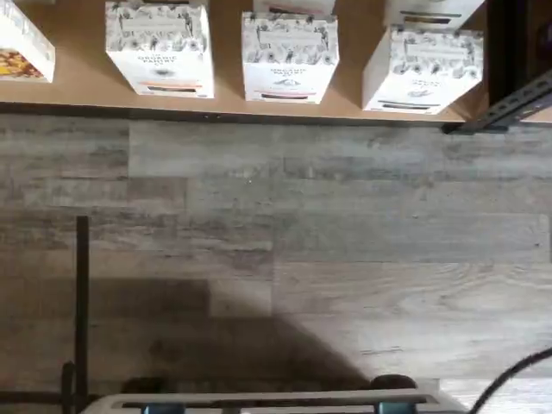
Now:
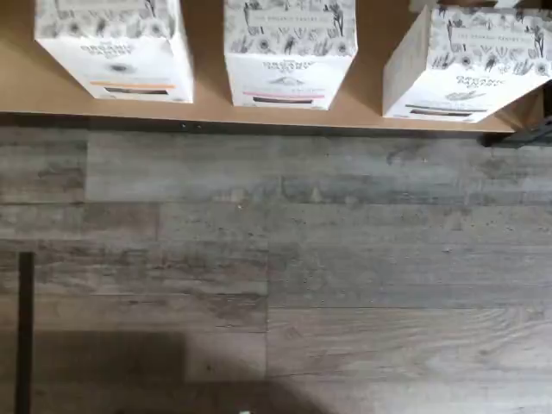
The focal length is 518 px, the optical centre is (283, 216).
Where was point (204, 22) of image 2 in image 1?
[223, 35]
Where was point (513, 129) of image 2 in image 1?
[464, 119]
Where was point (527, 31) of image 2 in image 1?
[462, 46]
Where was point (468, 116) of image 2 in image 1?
[427, 109]
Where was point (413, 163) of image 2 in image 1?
[389, 146]
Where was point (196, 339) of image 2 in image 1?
[216, 285]
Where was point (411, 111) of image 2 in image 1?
[383, 105]
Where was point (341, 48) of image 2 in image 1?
[327, 59]
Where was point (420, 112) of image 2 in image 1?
[390, 106]
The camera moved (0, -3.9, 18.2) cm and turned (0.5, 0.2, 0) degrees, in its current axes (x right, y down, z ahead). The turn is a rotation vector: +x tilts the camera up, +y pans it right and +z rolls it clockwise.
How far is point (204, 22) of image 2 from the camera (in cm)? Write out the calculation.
Same point in image 1: (223, 35)
Lens distortion: small
Without the rotation = (223, 35) rotated by (-0.5, -0.2, 0) degrees = (221, 40)
Parallax in y = 40 - 22 = 18 px
Pixels from centre = 40 - 216 = -176 px
Depth = (focal length * move down - pixels from centre * move ahead) / parallax = (518 * (-3.9) - (-176) * 18.2) / 18 = (-2020.2 - (-3203.2)) / 18 = 1183 / 18 = 65.7 cm
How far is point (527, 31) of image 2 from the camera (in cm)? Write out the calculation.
Same point in image 1: (462, 46)
Lens distortion: small
Without the rotation = (462, 46) rotated by (-0.5, -0.2, 0) degrees = (459, 51)
Parallax in x = 459 - 527 = -68 px
Pixels from centre = 459 - 283 = 176 px
Depth = (focal length * move right - pixels from centre * move ahead) / parallax = (518 * 0 - 176 * 18.2) / (-68) = (0 - 3203.2) / (-68) = -3203.2 / (-68) = 47.1 cm
